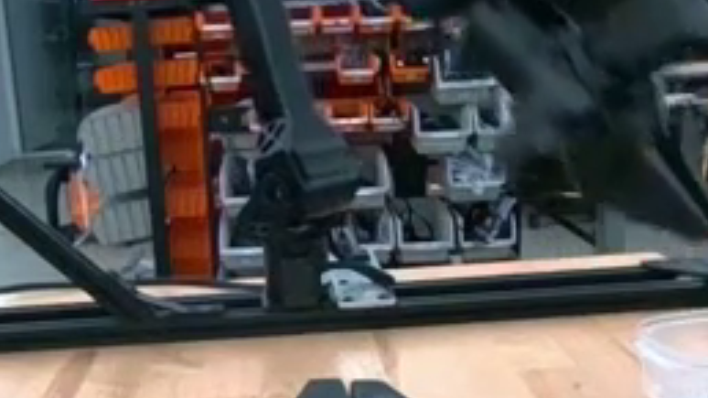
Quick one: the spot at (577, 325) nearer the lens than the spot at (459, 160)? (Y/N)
Y

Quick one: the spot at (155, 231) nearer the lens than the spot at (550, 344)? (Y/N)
N

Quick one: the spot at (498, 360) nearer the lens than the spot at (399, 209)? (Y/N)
Y

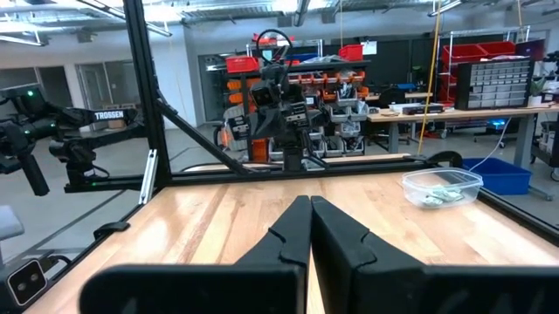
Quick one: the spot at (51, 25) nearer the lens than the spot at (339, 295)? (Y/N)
N

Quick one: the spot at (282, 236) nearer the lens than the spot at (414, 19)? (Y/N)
Y

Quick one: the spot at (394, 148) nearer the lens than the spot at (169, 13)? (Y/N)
Y

